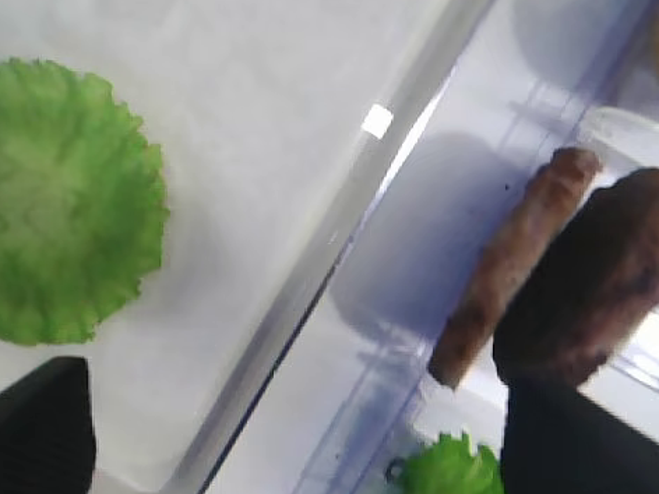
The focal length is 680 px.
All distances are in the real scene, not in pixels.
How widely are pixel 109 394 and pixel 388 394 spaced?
0.123m

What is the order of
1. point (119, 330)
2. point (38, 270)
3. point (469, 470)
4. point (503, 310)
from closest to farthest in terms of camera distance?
point (503, 310) → point (469, 470) → point (38, 270) → point (119, 330)

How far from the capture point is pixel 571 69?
28.1cm

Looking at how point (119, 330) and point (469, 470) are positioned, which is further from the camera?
point (119, 330)

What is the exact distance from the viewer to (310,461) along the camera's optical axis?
0.299 metres

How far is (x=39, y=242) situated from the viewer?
272 millimetres

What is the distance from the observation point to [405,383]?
295 mm

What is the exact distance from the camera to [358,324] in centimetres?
29.4

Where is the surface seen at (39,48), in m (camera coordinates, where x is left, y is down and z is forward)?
(0.121, -0.083, 0.283)

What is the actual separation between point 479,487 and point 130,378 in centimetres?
15.4

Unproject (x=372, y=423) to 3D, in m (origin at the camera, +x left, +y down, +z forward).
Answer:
(-0.018, 0.077, 0.296)

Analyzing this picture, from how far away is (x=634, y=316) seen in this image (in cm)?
19.7

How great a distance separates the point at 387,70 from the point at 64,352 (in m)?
0.184

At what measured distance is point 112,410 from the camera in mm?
299

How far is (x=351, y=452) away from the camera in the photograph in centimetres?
29.8

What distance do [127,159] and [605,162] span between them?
0.193 meters

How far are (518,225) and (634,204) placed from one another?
3.9 centimetres

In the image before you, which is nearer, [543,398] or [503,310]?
[543,398]

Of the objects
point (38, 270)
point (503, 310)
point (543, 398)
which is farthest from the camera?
point (38, 270)

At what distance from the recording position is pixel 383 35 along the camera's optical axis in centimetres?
28.1

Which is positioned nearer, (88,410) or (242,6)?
(88,410)

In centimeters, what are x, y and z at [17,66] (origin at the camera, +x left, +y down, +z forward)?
(12.2, -7.1, 26.5)

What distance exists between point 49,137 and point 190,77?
0.061m
